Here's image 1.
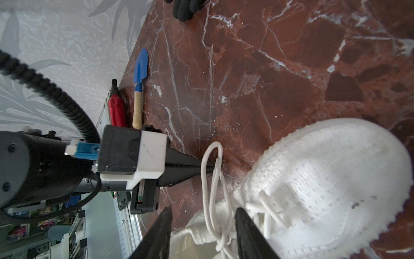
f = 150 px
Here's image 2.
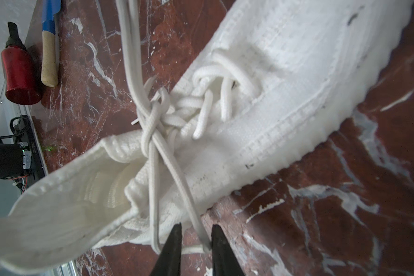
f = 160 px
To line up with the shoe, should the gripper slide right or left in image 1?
right
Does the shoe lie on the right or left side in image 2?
right
